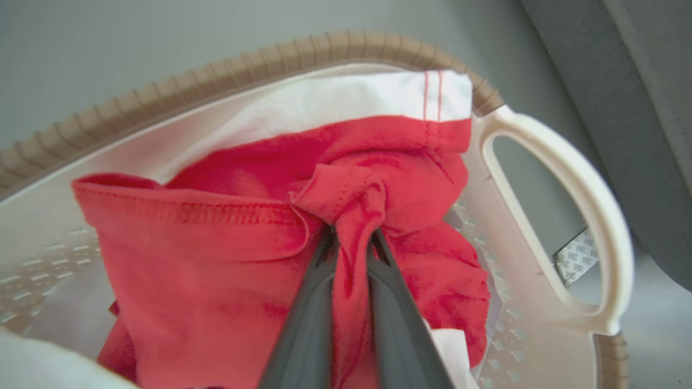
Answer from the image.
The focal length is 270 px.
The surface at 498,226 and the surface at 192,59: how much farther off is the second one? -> 3.9 in.
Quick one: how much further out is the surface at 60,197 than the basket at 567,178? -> 0.8 in.
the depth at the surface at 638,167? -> 9.4 in.
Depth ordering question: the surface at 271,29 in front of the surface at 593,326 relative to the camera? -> No.
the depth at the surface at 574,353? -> 4.8 in.
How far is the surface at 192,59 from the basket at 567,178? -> 12.0 in.
